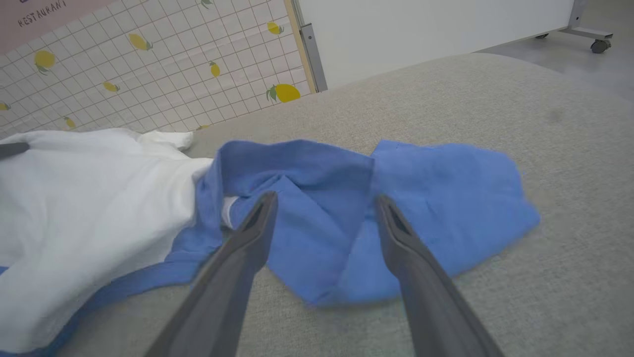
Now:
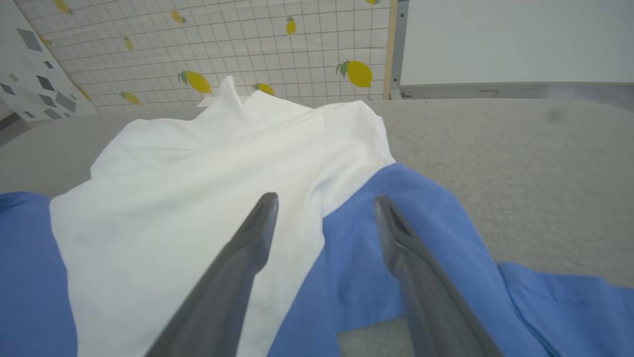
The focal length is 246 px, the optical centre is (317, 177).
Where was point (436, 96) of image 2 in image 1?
hidden
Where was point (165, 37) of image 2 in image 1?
[103, 107]
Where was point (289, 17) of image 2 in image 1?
[211, 62]
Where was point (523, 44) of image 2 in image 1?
[417, 34]
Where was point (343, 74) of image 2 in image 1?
[274, 98]
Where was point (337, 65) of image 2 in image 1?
[265, 91]
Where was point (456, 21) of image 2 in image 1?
[356, 31]
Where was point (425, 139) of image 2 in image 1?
[312, 114]
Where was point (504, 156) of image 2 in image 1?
[367, 108]
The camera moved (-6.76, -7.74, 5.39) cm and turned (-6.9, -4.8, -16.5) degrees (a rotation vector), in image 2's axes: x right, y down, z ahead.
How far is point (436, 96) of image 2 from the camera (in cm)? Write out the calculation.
In image 1: hidden, so can't triangulate
Depth ≈ 100.3 cm
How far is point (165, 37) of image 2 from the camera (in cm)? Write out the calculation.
In image 1: (103, 107)
Lens distortion: too large to triangulate
Depth ≈ 80.1 cm
